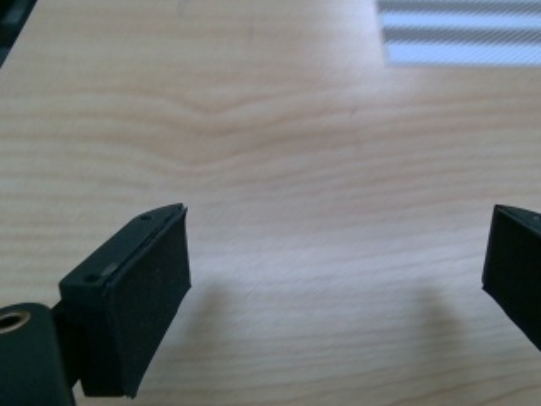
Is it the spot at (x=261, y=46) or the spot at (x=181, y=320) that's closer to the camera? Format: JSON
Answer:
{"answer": "spot at (x=181, y=320)"}
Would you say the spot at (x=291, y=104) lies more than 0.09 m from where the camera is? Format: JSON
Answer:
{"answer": true}
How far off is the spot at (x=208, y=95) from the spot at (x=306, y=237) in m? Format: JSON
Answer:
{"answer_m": 0.084}
